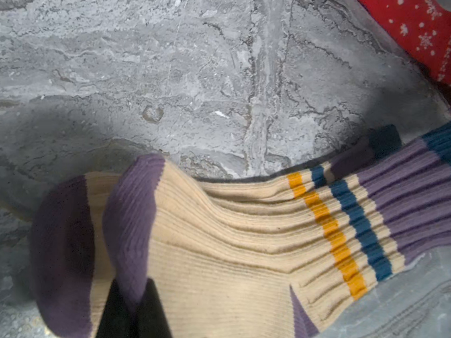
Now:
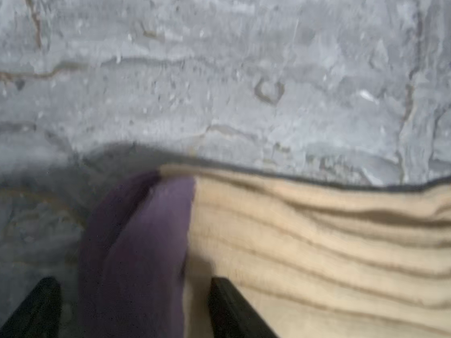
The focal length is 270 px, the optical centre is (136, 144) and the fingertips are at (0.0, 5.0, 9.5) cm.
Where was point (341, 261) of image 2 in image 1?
[223, 226]
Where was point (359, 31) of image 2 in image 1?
[212, 70]
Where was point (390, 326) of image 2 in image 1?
[253, 269]
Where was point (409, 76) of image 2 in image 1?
[248, 99]
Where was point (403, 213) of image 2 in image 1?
[253, 196]
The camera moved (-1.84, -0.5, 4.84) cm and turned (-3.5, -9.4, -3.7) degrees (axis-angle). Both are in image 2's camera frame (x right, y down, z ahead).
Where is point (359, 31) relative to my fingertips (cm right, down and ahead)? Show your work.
Match in image 1: (212, 70)
Lens distortion: small
Without the rotation = (212, 70) rotated by (3.5, 9.4, 3.7) degrees = (270, 53)
Shift in x = 270 − 359 = -89 px
Pixels from centre = 270 − 136 = 134 px
Depth = (focal length × move right − pixels from centre × move ahead) / shift = (270 × (-1.84) − 134 × 4.84) / (-89) = (-496.8 − 648.56) / (-89) = -1145.36 / (-89) = 12.9 cm
Right of the camera ≈ 10.7 cm
Down from the camera ≈ -5.1 cm
Offset = (right, down, depth) − fingertips = (10.7, -5.1, 12.9) − (0.0, 5.0, 9.5) = (10.7, -10.1, 3.4) cm
Would closing now pinch that exact spot? no
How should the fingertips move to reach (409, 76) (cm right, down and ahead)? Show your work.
Match in image 1: (248, 99)
Lens distortion: small
Without the rotation = (248, 99) rotated by (3.5, 9.4, 3.7) degrees = (310, 87)
Shift in x = 310 − 409 = -99 px
Pixels from centre = 310 − 136 = 174 px
Depth = (focal length × move right − pixels from centre × move ahead) / shift = (270 × (-1.84) − 174 × 4.84) / (-99) = (-496.8 − 842.16) / (-99) = -1338.96 / (-99) = 13.5 cm
Right of the camera ≈ 13.7 cm
Down from the camera ≈ -3.2 cm
Offset = (right, down, depth) − fingertips = (13.7, -3.2, 13.5) − (0.0, 5.0, 9.5) = (13.7, -8.2, 4.0) cm
Would closing now pinch that exact spot? no
